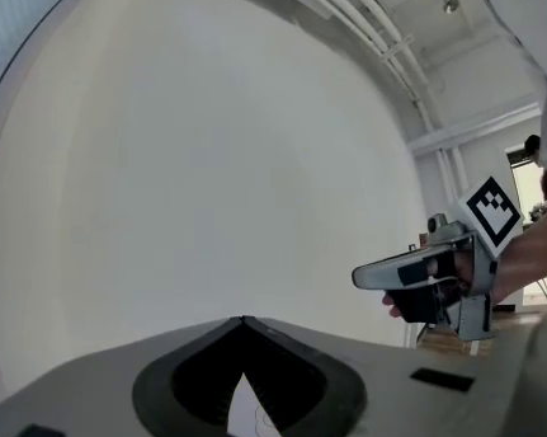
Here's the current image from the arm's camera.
How much farther from the camera is the surface at (314, 120) than the surface at (60, 221) (centimeters)? Use a full sentence.

Measured from the camera, the surface at (314, 120) sits behind the surface at (60, 221) by 60.0 centimetres.

How much farther from the camera is the surface at (277, 150) than the surface at (270, 309) (centimeters)? Use a full sentence.

Measured from the camera, the surface at (277, 150) sits behind the surface at (270, 309) by 11.9 centimetres.

How much farther from the camera is the surface at (277, 135) than the surface at (133, 310) (centimeters)? Use a full sentence.

Measured from the camera, the surface at (277, 135) sits behind the surface at (133, 310) by 36.0 centimetres.

What distance separates the surface at (180, 292) from the camera (centimeters)? Use a full sentence.

The z-distance from the camera to the surface at (180, 292) is 42.1 centimetres.

what's the real distance the surface at (277, 135) to the surface at (314, 120)
Use centimeters. Use a full sentence.

The surface at (314, 120) lies at a distance from the surface at (277, 135) of about 28.8 centimetres.

